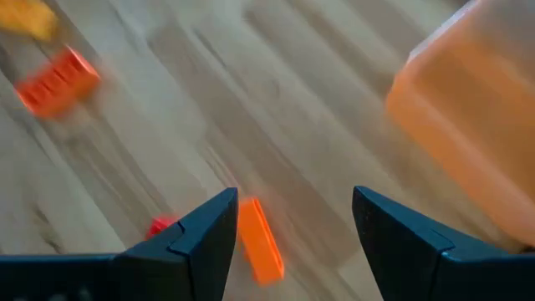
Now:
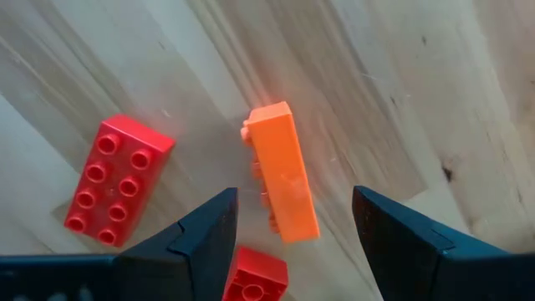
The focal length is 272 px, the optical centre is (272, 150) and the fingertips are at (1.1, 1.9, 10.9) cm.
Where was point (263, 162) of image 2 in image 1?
[241, 229]
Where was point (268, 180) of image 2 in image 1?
[245, 241]
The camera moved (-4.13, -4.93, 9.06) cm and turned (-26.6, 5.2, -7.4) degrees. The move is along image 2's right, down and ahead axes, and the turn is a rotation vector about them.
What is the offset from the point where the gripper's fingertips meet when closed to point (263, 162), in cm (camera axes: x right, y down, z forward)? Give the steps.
Match in image 1: (241, 229)
Lens distortion: small
With the camera's turn undone = (241, 229) rotated by (26.6, -5.2, 7.4) degrees = (215, 94)
Shift in y = 94 - 162 = -68 px
Pixels from centre = 94 - 150 = -56 px
Depth = (focal length * move down - pixels from centre * move ahead) / shift = (272 * (-4.93) - (-56) * 9.06) / (-68) = (-1340.96 - (-507.36)) / (-68) = -833.6 / (-68) = 12.3 cm
Right of the camera = (x - centre x) * depth / focal length = (263 - 272) * 12.3 / 272 = -0.4 cm
Down from the camera = (y - centre y) * depth / focal length = (162 - 150) * 12.3 / 272 = 0.5 cm
From the fingertips = (right, down, depth) - fingertips = (-0.4, 0.5, 12.3) - (1.1, 1.9, 10.9) = (-1.5, -1.4, 1.4) cm
Between the fingers? no
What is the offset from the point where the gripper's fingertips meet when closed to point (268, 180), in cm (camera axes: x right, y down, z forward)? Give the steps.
Match in image 1: (245, 241)
Lens distortion: small
With the camera's turn undone = (245, 241) rotated by (26.6, -5.2, 7.4) degrees = (218, 106)
Shift in y = 106 - 180 = -74 px
Pixels from centre = 106 - 150 = -44 px
Depth = (focal length * move down - pixels from centre * move ahead) / shift = (272 * (-4.93) - (-44) * 9.06) / (-74) = (-1340.96 - (-398.64)) / (-74) = -942.32 / (-74) = 12.7 cm
Right of the camera = (x - centre x) * depth / focal length = (268 - 272) * 12.7 / 272 = -0.2 cm
Down from the camera = (y - centre y) * depth / focal length = (180 - 150) * 12.7 / 272 = 1.4 cm
From the fingertips = (right, down, depth) - fingertips = (-0.2, 1.4, 12.7) - (1.1, 1.9, 10.9) = (-1.3, -0.5, 1.8) cm
Between the fingers? no
